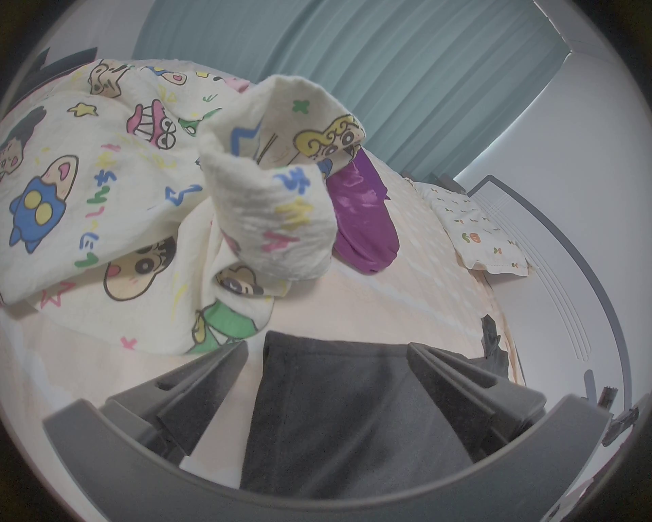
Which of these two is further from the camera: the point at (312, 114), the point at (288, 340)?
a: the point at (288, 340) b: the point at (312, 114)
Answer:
a: the point at (288, 340)
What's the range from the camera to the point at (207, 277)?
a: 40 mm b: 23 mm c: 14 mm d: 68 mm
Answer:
d: 68 mm
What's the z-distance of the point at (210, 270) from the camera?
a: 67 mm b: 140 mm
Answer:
a: 67 mm
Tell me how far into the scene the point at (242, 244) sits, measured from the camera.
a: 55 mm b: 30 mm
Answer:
a: 55 mm
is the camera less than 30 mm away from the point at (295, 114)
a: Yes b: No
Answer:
b: No
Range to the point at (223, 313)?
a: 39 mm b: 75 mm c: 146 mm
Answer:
b: 75 mm
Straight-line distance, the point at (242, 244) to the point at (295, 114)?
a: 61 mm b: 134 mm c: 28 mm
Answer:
a: 61 mm
